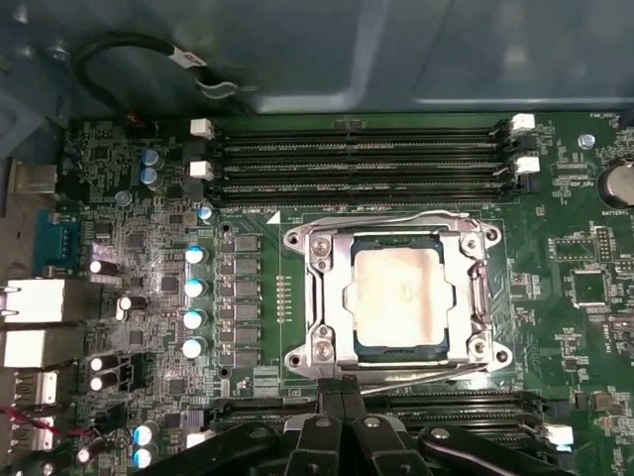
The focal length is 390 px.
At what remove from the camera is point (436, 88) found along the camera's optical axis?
0.179 metres

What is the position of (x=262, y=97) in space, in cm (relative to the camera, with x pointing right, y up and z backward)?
(-2.5, 6.9, -18.8)

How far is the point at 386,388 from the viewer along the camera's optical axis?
0.571 ft

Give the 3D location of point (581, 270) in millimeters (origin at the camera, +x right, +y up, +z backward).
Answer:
(126, -13, -185)

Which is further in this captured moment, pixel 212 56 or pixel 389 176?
pixel 389 176

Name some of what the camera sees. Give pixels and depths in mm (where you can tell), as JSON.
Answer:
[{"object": "silver cpu cover", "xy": [325, 297], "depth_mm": 176}, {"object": "looped cable", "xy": [138, 42]}]

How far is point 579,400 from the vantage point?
6.90 inches

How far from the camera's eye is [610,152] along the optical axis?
19.3cm

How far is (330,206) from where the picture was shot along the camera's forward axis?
18.8 centimetres

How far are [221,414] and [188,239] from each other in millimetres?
79

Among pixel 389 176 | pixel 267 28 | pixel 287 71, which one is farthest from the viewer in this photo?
pixel 389 176

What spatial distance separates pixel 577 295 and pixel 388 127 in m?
0.119

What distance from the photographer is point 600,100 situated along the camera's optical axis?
19.0 cm

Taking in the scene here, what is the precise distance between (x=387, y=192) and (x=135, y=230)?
0.398 feet

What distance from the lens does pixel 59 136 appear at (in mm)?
190

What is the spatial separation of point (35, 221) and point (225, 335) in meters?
0.098

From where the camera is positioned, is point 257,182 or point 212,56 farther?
point 257,182

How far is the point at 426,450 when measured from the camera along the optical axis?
0.106 m
